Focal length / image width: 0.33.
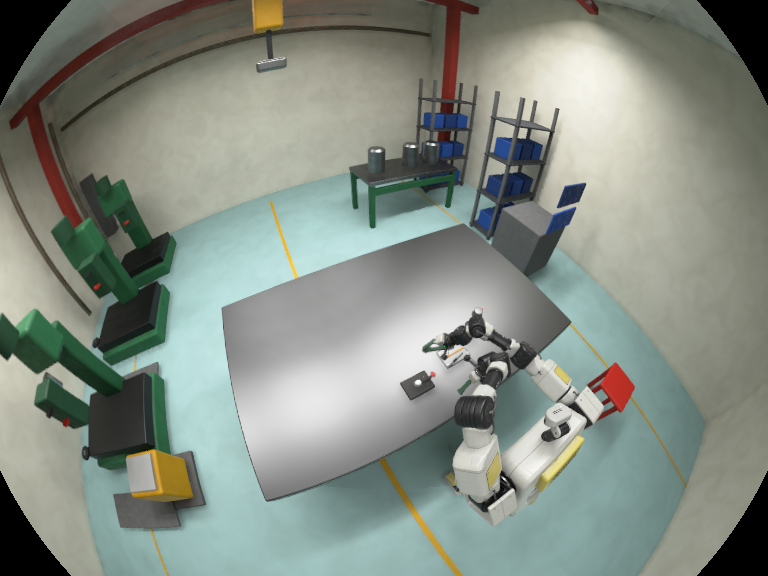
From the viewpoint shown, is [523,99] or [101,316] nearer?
[523,99]

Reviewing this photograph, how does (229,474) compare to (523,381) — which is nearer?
(229,474)

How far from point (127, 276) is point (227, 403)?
7.929ft

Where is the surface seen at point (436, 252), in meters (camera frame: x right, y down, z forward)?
(0.454, -0.307, 2.173)

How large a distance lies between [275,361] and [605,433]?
3.205 m

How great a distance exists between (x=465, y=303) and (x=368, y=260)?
2.787ft

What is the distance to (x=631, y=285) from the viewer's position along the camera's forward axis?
2541 millimetres

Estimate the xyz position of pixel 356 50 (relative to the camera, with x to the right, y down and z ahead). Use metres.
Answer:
(-0.538, -4.644, 3.466)

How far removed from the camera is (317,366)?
1.458 meters

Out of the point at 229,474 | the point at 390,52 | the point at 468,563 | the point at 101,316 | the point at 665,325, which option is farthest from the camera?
the point at 390,52

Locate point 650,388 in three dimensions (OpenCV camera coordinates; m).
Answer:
(3.513, 1.325, 1.858)

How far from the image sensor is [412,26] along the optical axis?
133.00 inches

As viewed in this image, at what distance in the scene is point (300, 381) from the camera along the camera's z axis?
138.6cm

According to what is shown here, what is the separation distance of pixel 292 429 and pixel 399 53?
20.843ft

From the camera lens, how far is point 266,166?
441.4 centimetres

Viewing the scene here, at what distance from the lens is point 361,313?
1.732 metres

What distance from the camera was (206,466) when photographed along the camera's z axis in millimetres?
1540

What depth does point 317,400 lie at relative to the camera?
1313mm

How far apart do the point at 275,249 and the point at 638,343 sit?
5.603 meters

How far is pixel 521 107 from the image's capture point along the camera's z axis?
2.185m

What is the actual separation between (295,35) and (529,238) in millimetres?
5143

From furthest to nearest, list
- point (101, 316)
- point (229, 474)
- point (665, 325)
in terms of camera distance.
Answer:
point (101, 316) > point (665, 325) > point (229, 474)

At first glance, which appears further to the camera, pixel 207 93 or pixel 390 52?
pixel 390 52
